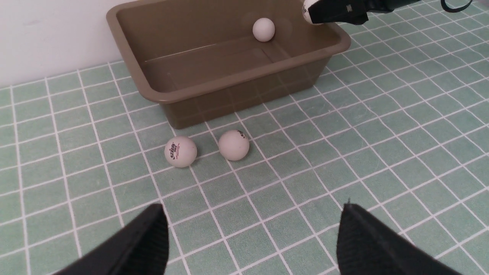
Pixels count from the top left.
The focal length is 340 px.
the white table tennis ball at pixel (233,140) real width (centimeters): 4
farthest of the white table tennis ball at pixel (233,140) and the box: box
